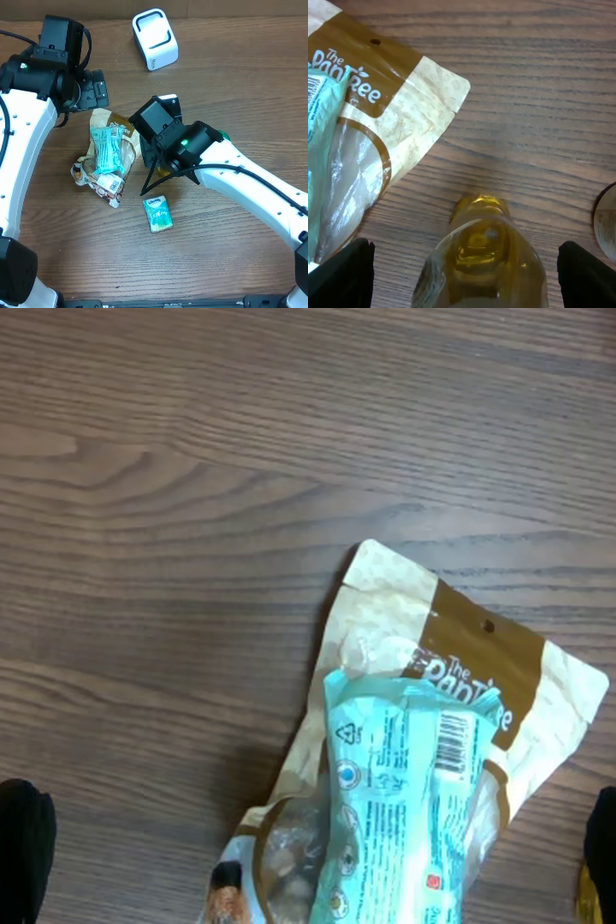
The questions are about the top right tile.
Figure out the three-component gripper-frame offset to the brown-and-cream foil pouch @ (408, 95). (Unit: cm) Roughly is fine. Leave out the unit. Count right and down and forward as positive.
[-5, -3, 13]
